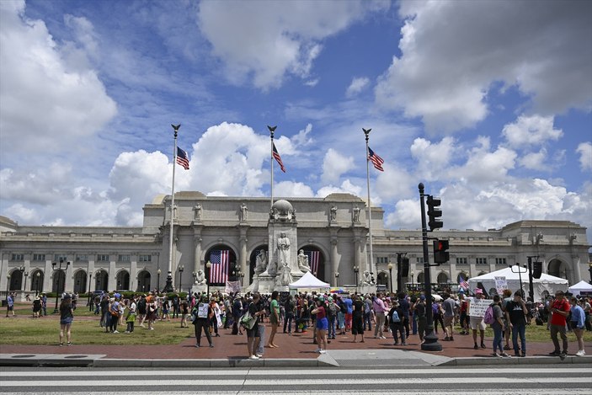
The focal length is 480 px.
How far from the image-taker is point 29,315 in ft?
128

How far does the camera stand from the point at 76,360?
45.1 ft

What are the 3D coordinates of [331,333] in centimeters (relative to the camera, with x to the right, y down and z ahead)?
(163, 623, 2191)

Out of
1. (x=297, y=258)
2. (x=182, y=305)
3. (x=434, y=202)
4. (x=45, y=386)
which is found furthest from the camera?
(x=297, y=258)

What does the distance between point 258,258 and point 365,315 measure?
3329cm

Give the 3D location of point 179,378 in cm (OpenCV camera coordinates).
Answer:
(-283, 440, 1159)

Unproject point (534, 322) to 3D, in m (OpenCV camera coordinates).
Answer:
(16.00, 8.42, 32.00)

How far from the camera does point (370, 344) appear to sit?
19.5 metres

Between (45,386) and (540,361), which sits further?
(540,361)

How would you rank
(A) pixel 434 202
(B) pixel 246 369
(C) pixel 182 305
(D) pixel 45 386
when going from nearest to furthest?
(D) pixel 45 386 < (B) pixel 246 369 < (A) pixel 434 202 < (C) pixel 182 305

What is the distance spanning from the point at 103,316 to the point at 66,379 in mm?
16437

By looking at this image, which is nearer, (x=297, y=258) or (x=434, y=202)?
(x=434, y=202)

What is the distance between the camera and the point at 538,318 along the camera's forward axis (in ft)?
97.0

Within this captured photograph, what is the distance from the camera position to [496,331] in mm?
15148

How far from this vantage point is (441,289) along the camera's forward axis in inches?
2510

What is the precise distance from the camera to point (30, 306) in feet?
185

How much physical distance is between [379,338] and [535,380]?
10628 millimetres

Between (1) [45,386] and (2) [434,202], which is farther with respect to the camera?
(2) [434,202]

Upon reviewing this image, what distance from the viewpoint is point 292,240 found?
192ft

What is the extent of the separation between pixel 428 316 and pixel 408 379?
5.65 meters

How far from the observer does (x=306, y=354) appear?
15.9m

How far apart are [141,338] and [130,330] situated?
352 centimetres

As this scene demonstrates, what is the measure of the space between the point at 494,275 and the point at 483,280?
0.92 metres
